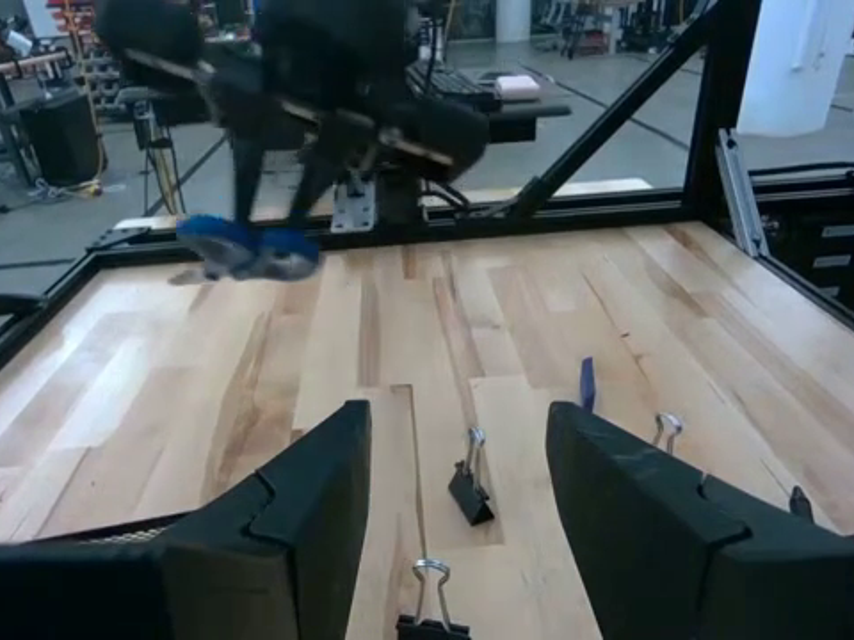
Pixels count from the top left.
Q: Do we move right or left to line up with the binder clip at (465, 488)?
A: right
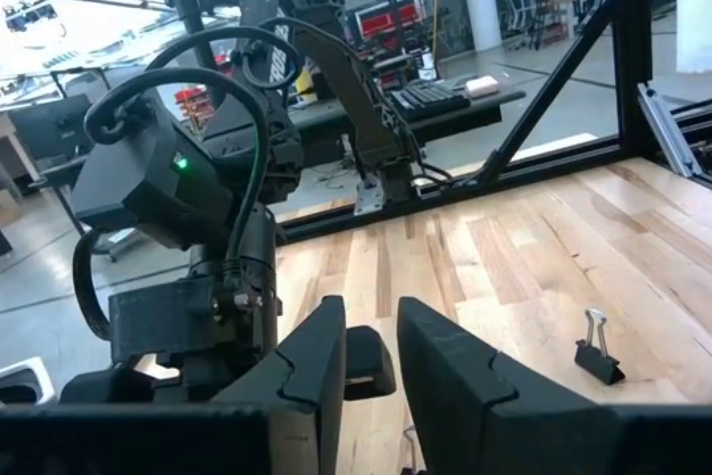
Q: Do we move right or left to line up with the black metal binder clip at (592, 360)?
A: right
